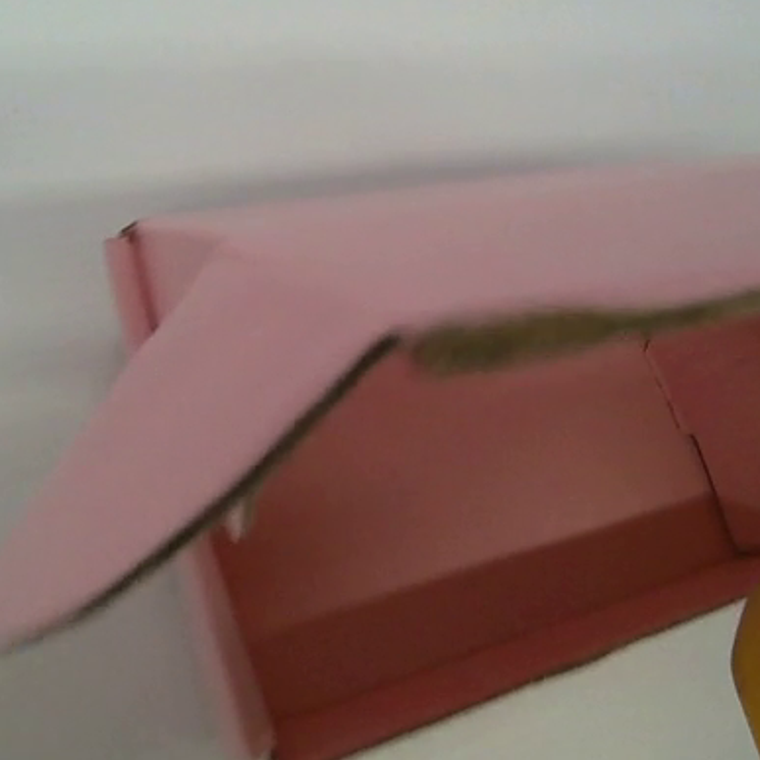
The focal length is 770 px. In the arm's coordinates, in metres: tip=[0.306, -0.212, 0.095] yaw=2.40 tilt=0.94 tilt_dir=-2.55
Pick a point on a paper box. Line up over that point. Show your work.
Paper box: pixel (521, 417)
Where the gripper would land: (250, 661)
Offset right in the picture: about 0.069 m
Offset up in the picture: about 0.061 m
Picture right, in the arm's axes = (cos(yaw), sin(yaw)) = (cos(2.40), sin(2.40)) = (-0.737, 0.675)
Picture up, in the arm's axes = (-sin(yaw), cos(yaw)) = (-0.675, -0.737)
Move = offset right * picture right + offset up * picture up = 0.069 * (-0.737, 0.675) + 0.061 * (-0.675, -0.737) = (-0.092, 0.002) m
Goal = tip + move = (0.306, -0.212) + (-0.092, 0.002) = (0.214, -0.210) m
Distance to move = sqrt((-0.092)^2 + 0.002^2) = 0.092 m
Lined up before the move (within 0.02 m)? 0.092 >= 0.02, so no
